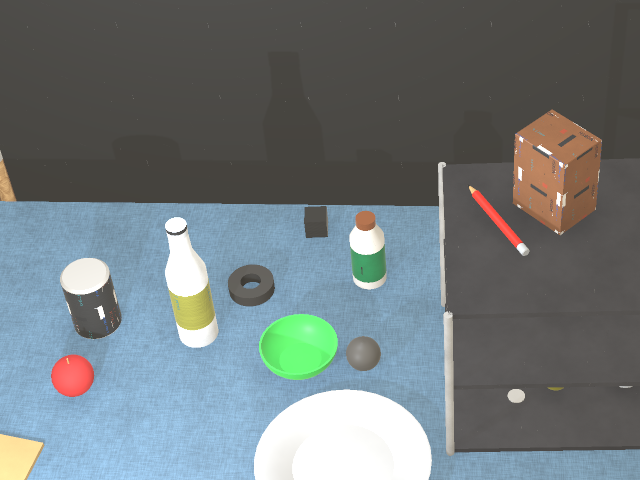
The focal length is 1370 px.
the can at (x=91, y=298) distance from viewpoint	2.02 m
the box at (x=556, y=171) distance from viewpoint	1.70 m
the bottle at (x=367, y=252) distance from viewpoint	2.06 m
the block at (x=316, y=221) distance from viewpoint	2.18 m
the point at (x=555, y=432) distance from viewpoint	1.89 m
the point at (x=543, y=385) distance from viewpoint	1.78 m
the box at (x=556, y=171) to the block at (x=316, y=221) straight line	0.57 m
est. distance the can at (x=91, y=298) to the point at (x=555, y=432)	0.70 m
